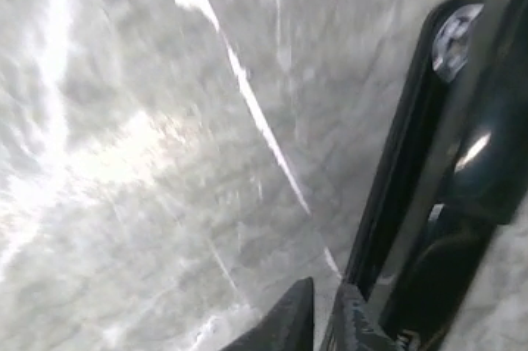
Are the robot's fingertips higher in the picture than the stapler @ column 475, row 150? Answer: No
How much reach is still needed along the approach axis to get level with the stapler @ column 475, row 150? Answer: 0.029 m
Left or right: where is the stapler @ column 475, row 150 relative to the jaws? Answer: Right
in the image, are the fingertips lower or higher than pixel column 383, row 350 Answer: Higher
